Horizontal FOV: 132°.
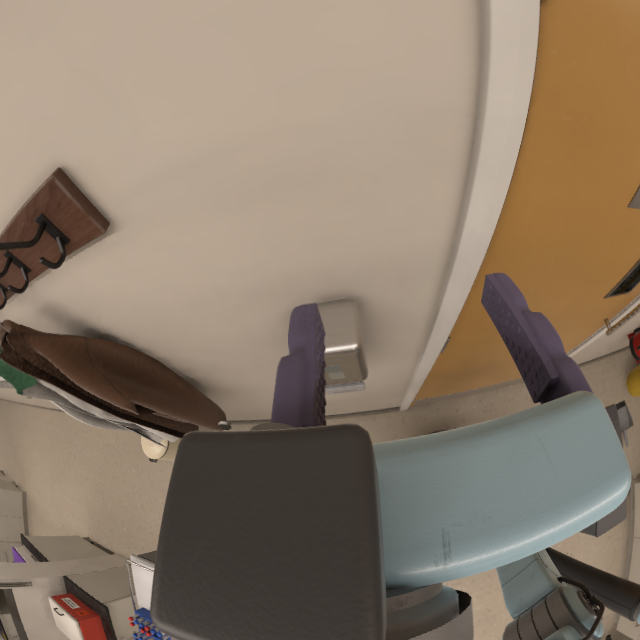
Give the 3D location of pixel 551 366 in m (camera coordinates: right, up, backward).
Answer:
(0.072, -0.014, -0.065)

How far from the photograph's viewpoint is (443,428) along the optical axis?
146.3 centimetres

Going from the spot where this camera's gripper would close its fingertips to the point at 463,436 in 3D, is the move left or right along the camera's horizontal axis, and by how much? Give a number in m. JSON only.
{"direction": "right", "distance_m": 0.029}

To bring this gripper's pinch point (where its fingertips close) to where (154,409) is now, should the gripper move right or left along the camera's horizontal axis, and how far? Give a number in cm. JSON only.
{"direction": "left", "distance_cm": 40.7}

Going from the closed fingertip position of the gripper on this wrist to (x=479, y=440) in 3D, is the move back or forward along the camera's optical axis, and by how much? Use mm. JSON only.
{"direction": "back", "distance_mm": 72}

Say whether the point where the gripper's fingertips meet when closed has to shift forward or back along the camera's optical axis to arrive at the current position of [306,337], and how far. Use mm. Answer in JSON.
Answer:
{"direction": "back", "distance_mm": 19}

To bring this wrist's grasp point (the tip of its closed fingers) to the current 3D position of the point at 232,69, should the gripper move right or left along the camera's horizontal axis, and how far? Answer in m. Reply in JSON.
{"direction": "left", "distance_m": 0.066}

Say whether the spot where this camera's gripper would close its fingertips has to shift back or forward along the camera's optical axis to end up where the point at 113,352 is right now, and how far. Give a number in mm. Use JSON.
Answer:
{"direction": "forward", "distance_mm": 384}

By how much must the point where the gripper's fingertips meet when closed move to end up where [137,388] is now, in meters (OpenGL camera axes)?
(-0.429, -0.162, -0.424)

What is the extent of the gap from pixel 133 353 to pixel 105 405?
0.15 metres

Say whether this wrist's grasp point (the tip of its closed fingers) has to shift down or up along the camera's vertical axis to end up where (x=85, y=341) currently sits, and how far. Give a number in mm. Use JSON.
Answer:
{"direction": "down", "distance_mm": 46}

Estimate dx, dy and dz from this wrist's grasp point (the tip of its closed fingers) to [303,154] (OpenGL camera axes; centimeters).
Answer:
(-1.6, 14.6, -10.0)

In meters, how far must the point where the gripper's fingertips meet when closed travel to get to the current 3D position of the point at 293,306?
0.34

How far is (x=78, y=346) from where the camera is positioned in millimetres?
418

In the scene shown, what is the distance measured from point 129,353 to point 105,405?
0.493ft

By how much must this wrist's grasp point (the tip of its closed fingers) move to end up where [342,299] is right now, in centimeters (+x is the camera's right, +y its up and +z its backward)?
(3.4, 3.0, -31.4)

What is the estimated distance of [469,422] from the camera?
143.7cm

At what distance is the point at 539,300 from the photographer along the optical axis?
486 mm

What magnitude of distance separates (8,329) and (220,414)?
0.71 metres

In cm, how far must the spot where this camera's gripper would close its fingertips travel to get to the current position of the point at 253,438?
8.5
